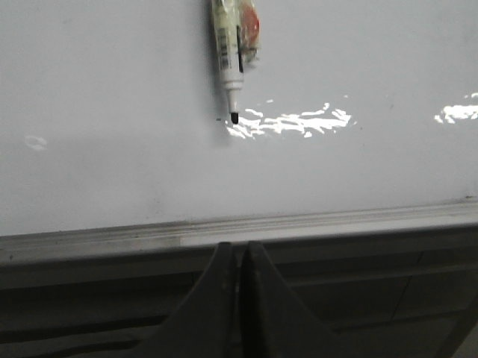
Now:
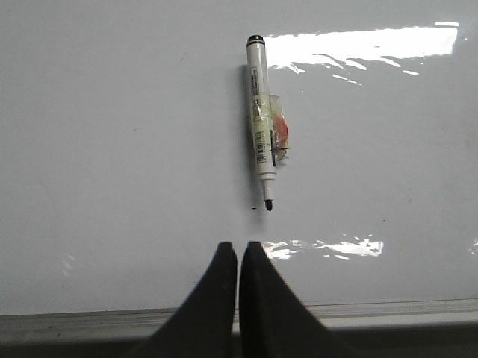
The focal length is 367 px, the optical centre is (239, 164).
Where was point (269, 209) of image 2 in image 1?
[235, 122]
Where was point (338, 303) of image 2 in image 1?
[305, 214]
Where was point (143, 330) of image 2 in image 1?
[103, 248]
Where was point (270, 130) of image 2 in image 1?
[237, 26]
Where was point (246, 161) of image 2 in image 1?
[208, 61]
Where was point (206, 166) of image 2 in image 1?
[159, 68]
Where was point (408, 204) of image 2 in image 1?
[388, 110]
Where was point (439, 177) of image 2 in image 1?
[427, 78]
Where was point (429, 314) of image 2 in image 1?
[394, 221]
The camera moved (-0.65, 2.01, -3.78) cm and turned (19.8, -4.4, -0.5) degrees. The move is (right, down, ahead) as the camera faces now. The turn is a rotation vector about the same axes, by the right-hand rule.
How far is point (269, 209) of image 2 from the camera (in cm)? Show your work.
Same point in image 1: (235, 122)
Lens distortion: small
Without the rotation = (235, 122) rotated by (-19.8, 4.4, 0.5) degrees = (264, 251)
Shift in y = 251 - 209 = 42 px
Pixels from centre = 251 - 164 = 87 px
Depth = (focal length * move down - pixels from centre * move ahead) / shift = (367 * 2.01 - 87 * (-3.78)) / 42 = (737.67 - (-328.86)) / 42 = 1066.53 / 42 = 25.4 cm
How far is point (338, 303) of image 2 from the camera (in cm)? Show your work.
Same point in image 1: (305, 214)
Lens distortion: small
Without the rotation = (305, 214) rotated by (-19.8, 4.4, 0.5) degrees = (344, 359)
Shift in y = 359 - 303 = 56 px
Pixels from centre = 359 - 164 = 195 px
Depth = (focal length * move down - pixels from centre * move ahead) / shift = (367 * 2.01 - 195 * (-3.78)) / 56 = (737.67 - (-737.1)) / 56 = 1474.77 / 56 = 26.3 cm
